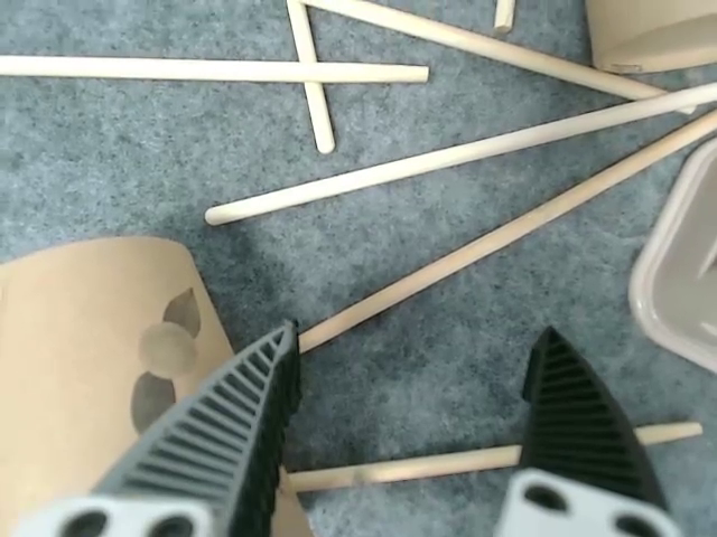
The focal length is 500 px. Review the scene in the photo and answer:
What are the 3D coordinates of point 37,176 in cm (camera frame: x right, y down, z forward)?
(-10.4, -3.1, 16.5)

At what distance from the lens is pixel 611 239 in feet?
0.538

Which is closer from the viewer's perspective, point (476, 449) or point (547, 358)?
point (547, 358)

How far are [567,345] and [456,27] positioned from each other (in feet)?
0.374

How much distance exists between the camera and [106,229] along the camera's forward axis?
16.7cm

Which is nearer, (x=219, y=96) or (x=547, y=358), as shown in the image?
(x=547, y=358)

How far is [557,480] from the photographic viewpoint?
0.254 ft

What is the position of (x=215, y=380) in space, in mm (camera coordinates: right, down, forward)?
(-29, 23, 104)

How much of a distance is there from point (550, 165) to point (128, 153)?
0.457ft

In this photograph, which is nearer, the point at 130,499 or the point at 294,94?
the point at 130,499

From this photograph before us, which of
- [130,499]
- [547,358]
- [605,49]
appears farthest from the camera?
[605,49]

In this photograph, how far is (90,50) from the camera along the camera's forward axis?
16.8cm

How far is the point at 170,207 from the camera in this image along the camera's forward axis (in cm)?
16.8

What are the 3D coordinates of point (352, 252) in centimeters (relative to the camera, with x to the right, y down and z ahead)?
(-0.2, -0.6, 16.7)

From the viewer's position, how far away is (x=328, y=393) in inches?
6.50

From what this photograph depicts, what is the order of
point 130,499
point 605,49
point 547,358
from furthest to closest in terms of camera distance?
point 605,49
point 547,358
point 130,499

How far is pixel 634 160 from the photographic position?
0.535 ft

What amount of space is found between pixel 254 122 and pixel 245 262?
0.047 m

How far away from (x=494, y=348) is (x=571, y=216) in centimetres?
5.0

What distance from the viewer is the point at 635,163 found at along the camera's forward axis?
163 millimetres

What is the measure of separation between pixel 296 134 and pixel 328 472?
0.364ft

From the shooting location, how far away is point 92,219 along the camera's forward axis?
166 millimetres
